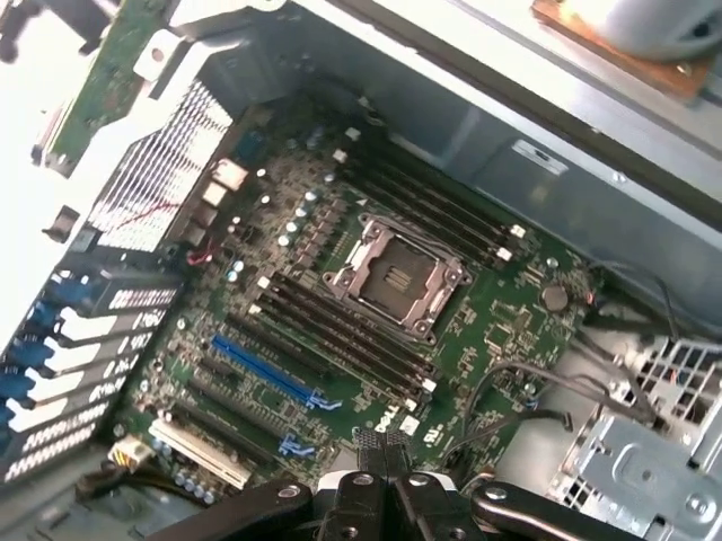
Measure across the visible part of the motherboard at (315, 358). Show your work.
Actual span: about 31.2 cm
Endpoints: (221, 496), (442, 173)
Span in the image = sqrt((442 - 221)^2 + (496 - 173)^2) = 391 px
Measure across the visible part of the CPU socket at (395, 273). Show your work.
Actual span: about 8.4 cm
Endpoints: (351, 251), (447, 300)
Span in the image = sqrt((447 - 351)^2 + (300 - 251)^2) = 108 px
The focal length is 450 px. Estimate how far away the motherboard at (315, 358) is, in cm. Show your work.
Distance = focal length * actual span / span in the image = 450 * 31.2 / 391 = 35.9 cm
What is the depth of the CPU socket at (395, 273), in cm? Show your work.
Distance = focal length * actual span / span in the image = 450 * 8.4 / 108 = 35.0 cm
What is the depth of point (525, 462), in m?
0.36
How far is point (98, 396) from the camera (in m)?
0.32
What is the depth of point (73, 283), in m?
0.24
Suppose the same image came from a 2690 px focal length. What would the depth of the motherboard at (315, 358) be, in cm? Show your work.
Distance = focal length * actual span / span in the image = 2690 * 31.2 / 391 = 214.6 cm
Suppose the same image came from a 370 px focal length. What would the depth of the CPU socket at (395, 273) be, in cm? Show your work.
Distance = focal length * actual span / span in the image = 370 * 8.4 / 108 = 28.8 cm
